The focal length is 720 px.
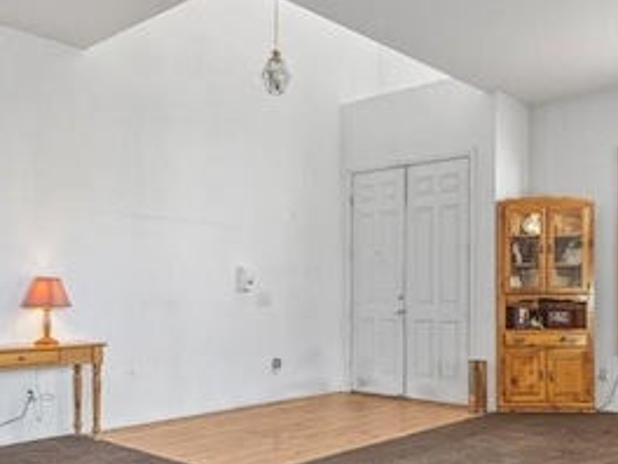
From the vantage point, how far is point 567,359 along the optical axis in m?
6.31

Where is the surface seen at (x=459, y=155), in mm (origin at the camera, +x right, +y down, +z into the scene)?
(1493, -721, 7131)

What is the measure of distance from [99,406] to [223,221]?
2.13 m

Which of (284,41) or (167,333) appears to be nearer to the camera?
(167,333)

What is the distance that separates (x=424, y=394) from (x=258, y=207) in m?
2.51

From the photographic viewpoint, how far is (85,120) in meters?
5.97

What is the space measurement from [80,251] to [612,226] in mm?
4632

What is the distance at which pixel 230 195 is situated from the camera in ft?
22.8

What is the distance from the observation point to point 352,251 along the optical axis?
26.3ft

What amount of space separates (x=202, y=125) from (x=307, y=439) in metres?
3.06

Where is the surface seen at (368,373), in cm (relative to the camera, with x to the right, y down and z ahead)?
(66, 155, 766)

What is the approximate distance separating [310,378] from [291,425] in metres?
1.68

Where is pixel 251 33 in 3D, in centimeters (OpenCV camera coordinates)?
(-53, -187, 733)

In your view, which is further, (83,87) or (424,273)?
(424,273)

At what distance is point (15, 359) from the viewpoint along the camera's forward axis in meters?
4.98

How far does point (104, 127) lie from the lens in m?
6.07

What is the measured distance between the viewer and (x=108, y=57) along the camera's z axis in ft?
20.2

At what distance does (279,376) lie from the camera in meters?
7.19

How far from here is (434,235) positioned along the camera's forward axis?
7261mm

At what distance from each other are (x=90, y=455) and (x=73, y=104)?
2729mm

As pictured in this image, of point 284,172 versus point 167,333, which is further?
point 284,172
